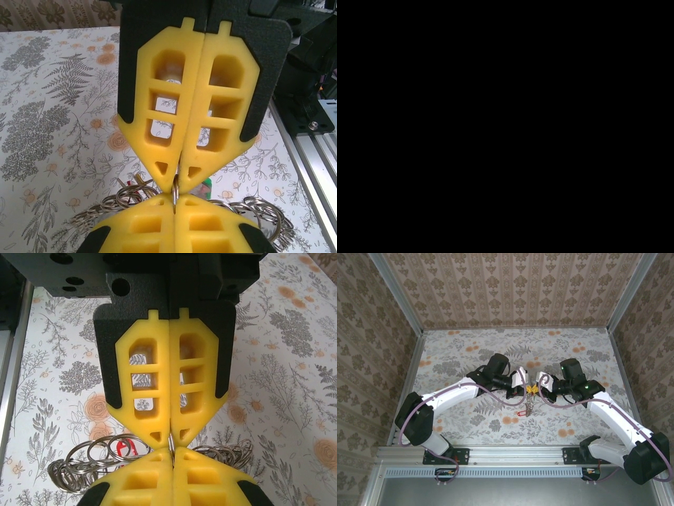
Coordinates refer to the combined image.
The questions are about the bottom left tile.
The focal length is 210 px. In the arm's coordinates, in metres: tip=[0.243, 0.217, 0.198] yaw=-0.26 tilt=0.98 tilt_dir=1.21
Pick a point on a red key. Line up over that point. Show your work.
Red key: at (132, 447)
Where the gripper would land: (151, 484)
Error right in the image ~ -0.025 m
Error up in the image ~ 0.044 m
Image right, in the arm's axes = (cos(yaw), sin(yaw)) = (cos(-0.26), sin(-0.26)) = (0.966, -0.257)
Image up, in the arm's axes = (-sin(yaw), cos(yaw)) = (0.257, 0.966)
Move = error right * image right + error up * image up = -0.025 * (0.966, -0.257) + 0.044 * (0.257, 0.966) = (-0.013, 0.049) m
Goal = tip + move = (0.243, 0.217) + (-0.013, 0.049) = (0.230, 0.266) m
Length of the move = sqrt((-0.013)**2 + 0.049**2) = 0.051 m
Already lined up (within 0.02 m)? 0.051 >= 0.02, so no
